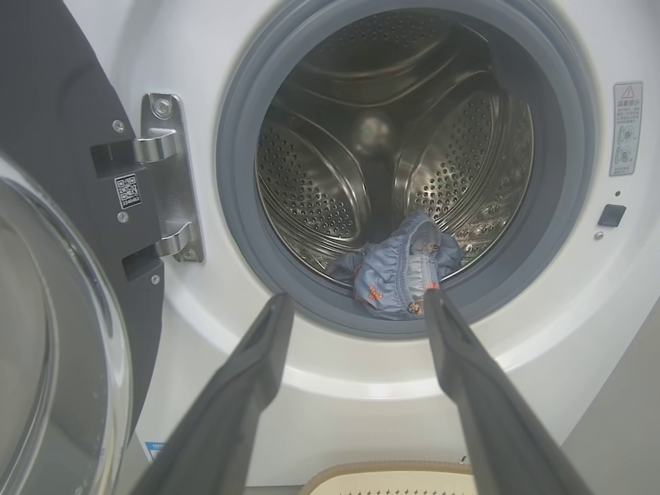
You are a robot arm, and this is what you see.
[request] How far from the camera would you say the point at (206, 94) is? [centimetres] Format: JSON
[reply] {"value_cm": 26.5}
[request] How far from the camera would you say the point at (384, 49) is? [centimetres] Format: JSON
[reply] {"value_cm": 53.5}
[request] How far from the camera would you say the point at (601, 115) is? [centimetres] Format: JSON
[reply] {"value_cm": 25.9}
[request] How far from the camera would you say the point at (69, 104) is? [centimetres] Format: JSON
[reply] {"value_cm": 19.2}
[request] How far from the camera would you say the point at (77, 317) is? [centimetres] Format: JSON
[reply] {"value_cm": 15.5}
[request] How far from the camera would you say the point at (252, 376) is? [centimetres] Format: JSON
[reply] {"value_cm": 7.7}
